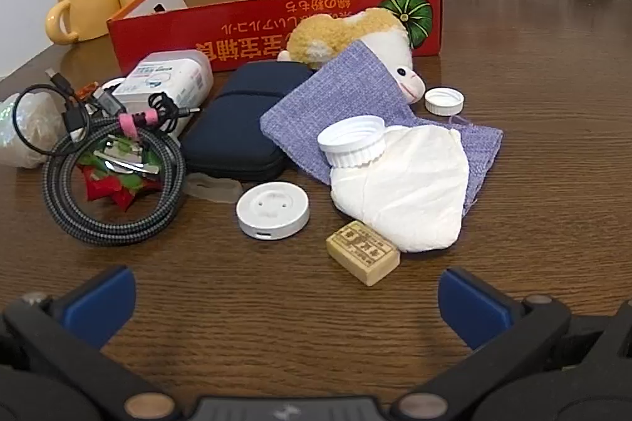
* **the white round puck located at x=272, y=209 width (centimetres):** 4.2
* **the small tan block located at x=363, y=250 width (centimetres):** 2.4
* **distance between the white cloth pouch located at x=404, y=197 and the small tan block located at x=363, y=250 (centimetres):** 4.0
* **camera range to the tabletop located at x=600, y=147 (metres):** 0.282
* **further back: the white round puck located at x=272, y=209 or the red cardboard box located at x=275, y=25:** red cardboard box
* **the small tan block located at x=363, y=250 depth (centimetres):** 21.9
